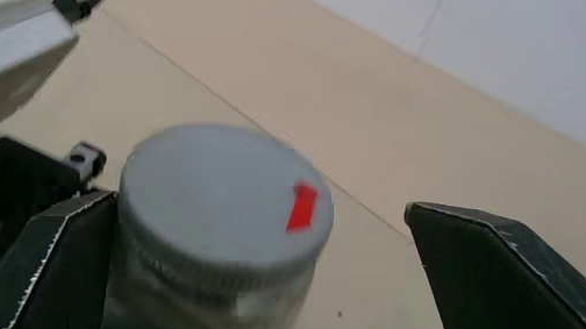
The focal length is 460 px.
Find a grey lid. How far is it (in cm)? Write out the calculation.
Pixel: (208, 202)
Opposite edges: (120, 207), (331, 207)
Apparent size = 331 - 120 = 211 px
True size ~ 4.5 cm
Distance from the camera = focal length * true size / apparent size = 460 * 4.5 / 211 = 9.8 cm
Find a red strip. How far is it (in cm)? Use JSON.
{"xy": [306, 193], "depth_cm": 10.2}
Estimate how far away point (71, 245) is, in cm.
7.1
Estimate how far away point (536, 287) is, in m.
0.063
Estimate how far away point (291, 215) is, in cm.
9.6
